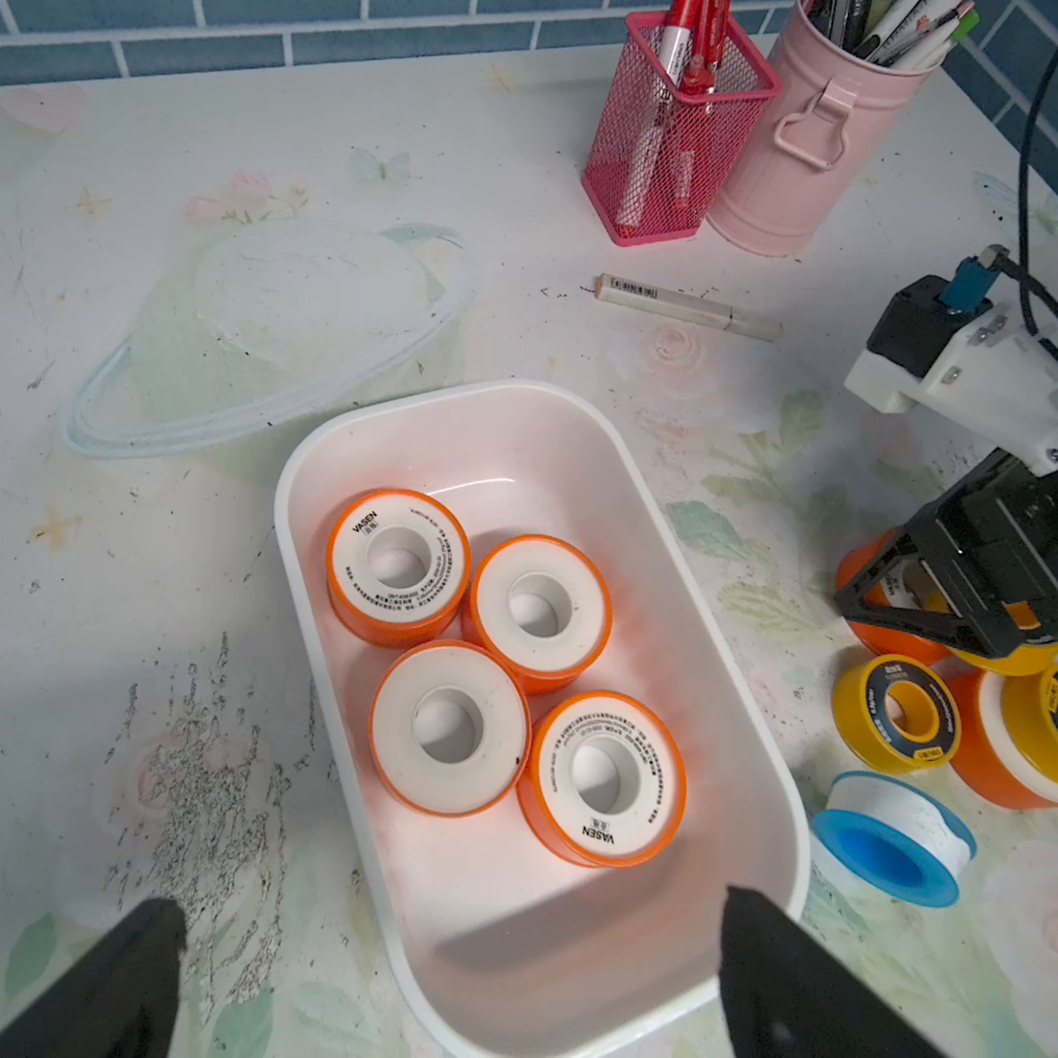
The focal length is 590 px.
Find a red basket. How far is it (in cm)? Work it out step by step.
Pixel: (672, 137)
Endpoints: (603, 111), (740, 149)
Apparent size = sqrt((740 - 603)^2 + (149 - 111)^2) = 142 px
Real size: about 9.2 cm
Depth = focal length * real size / apparent size = 590 * 9.2 / 142 = 38.2 cm
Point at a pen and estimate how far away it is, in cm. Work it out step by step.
Pixel: (684, 305)
Endpoints: (594, 285), (782, 332)
Apparent size = sqrt((782 - 594)^2 + (332 - 285)^2) = 194 px
Real size: about 13.2 cm
Depth = focal length * real size / apparent size = 590 * 13.2 / 194 = 40.1 cm
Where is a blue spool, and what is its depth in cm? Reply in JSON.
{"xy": [890, 841], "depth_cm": 24.9}
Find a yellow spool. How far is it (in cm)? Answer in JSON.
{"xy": [898, 713], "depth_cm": 31.2}
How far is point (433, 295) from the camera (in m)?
0.387
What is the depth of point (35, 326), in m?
0.342
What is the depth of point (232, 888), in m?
0.252
